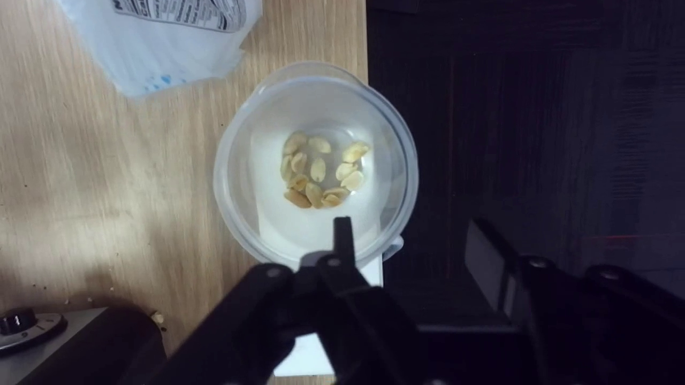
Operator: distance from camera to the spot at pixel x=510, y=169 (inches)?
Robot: From where the picture was taken, the spot at pixel x=510, y=169 is about 41.9 in away.
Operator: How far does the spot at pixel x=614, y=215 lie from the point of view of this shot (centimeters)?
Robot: From where the picture was taken, the spot at pixel x=614, y=215 is about 108.4 cm away.
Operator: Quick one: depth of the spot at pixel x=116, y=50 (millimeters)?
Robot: Seen from the camera, the spot at pixel x=116, y=50 lies at a depth of 134 mm.
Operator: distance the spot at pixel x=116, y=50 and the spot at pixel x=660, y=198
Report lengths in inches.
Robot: The straight-line distance between the spot at pixel x=116, y=50 and the spot at pixel x=660, y=198 is 52.5 in.
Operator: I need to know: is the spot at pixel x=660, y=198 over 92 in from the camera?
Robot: no
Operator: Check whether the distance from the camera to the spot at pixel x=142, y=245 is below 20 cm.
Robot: no
